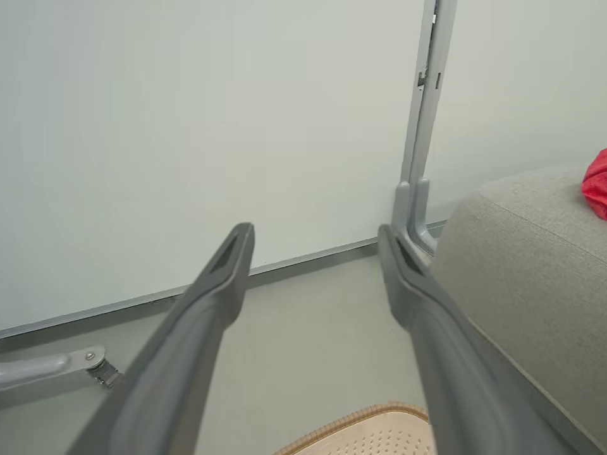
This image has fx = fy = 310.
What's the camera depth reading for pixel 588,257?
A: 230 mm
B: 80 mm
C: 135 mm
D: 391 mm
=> D
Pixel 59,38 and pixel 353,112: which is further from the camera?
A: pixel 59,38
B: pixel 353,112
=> B
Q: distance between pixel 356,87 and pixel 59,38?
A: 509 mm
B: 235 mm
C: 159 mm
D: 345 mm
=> A
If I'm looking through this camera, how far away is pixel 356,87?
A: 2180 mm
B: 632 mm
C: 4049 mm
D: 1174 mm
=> B
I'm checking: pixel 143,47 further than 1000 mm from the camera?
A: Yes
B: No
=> B
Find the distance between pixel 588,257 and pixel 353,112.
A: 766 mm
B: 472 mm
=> B
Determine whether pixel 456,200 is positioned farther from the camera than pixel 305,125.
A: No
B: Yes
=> B
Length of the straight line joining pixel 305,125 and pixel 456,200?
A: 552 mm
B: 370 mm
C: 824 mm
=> A
